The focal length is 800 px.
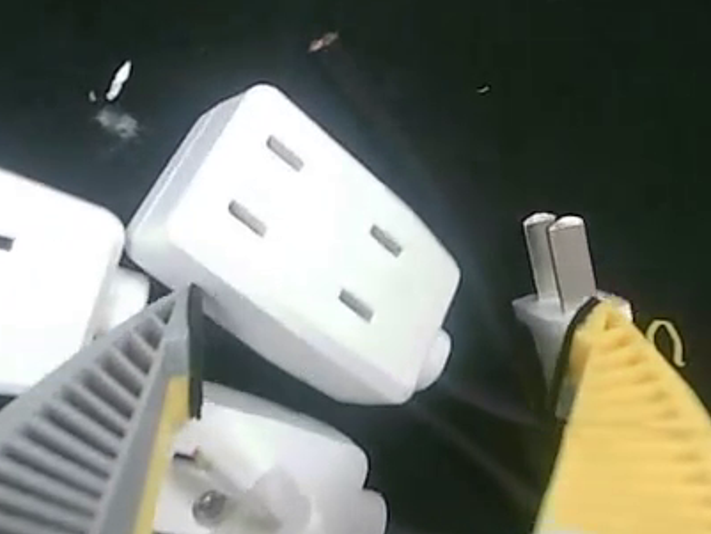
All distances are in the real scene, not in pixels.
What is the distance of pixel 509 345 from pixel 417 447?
26 mm

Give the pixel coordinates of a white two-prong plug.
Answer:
(557,274)

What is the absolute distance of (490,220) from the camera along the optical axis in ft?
0.50

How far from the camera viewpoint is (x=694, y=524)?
8.9 cm

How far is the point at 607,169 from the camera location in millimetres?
161

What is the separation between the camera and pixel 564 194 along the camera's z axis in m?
0.16

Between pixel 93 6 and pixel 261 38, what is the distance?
0.090ft

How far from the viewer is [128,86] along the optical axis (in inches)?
4.87

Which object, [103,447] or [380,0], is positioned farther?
[380,0]

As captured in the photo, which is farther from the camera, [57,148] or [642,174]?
[642,174]

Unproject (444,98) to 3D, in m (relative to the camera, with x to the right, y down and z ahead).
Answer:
(0.016, -0.030, 0.145)

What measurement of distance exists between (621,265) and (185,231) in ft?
0.31

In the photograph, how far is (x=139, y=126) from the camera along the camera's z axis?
125mm

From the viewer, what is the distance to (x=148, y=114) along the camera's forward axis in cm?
12.6

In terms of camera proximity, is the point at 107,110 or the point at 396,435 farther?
the point at 396,435

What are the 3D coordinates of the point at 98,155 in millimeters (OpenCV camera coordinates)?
(-41, -18, 124)

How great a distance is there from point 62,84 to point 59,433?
0.06 metres

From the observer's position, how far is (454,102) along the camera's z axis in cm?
14.6
